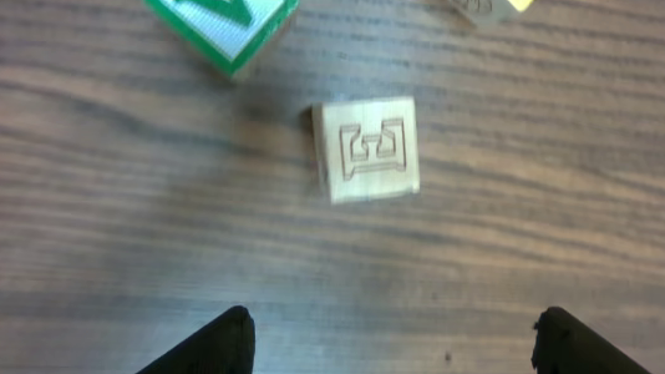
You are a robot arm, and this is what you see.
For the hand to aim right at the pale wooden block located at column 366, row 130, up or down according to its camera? up
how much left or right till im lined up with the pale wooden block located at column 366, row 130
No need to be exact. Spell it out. left: seven millimetres
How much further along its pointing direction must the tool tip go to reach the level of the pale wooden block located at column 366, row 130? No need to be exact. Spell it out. forty-nine millimetres
